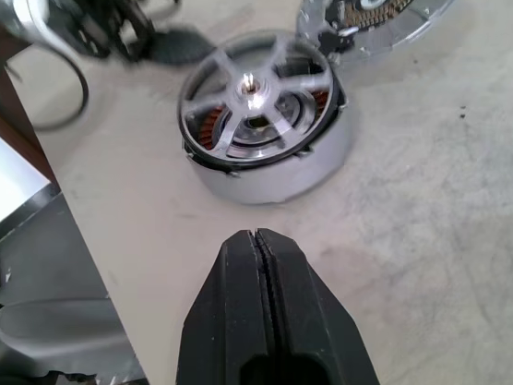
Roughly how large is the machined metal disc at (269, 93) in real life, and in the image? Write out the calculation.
True size ~ 8.2 cm
Edges: (183, 133), (329, 66)
Apparent size = sqrt((329 - 183)**2 + (133 - 66)**2) = 161 px
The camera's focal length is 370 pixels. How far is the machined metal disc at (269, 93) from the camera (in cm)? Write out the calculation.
Depth = focal length * true size / apparent size = 370 * 8.2 / 161 = 18.8 cm
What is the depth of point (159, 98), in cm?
30.7
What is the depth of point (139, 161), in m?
0.268
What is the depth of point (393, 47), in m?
0.186
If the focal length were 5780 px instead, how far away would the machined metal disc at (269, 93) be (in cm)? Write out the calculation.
Depth = focal length * true size / apparent size = 5780 * 8.2 / 161 = 294.4 cm
